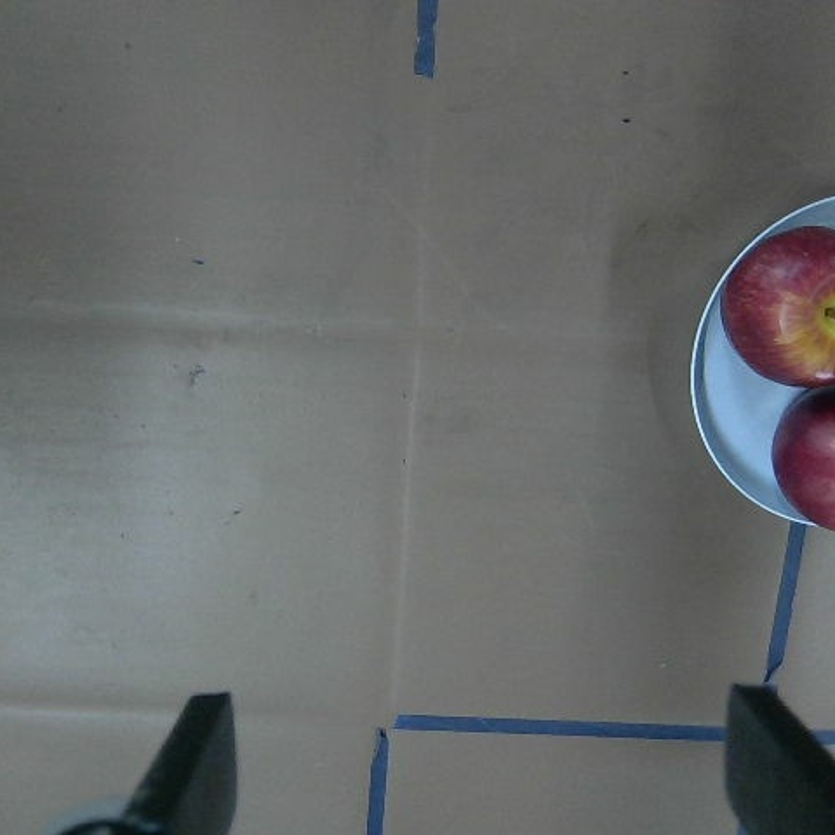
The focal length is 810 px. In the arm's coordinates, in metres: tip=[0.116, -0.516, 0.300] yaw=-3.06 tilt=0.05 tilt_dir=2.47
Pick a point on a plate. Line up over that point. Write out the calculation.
Plate: pixel (726, 418)
Going straight down, the gripper lands at: (421, 449)
Offset right in the image ≈ 0.171 m
Offset up in the image ≈ 0.015 m
Image right, in the arm's axes = (cos(yaw), sin(yaw)) = (cos(-3.06), sin(-3.06)) = (-0.997, -0.082)
Image up, in the arm's axes = (-sin(yaw), cos(yaw)) = (0.082, -0.997)
Move = offset right * image right + offset up * image up = 0.171 * (-0.997, -0.082) + 0.015 * (0.082, -0.997) = (-0.169, -0.029) m
Goal = tip + move = (0.116, -0.516) + (-0.169, -0.029) = (-0.053, -0.545) m
Distance to move = sqrt((-0.169)^2 + (-0.029)^2) = 0.171 m
Lined up before moving (within 0.02 m)? 0.171 >= 0.02, so no
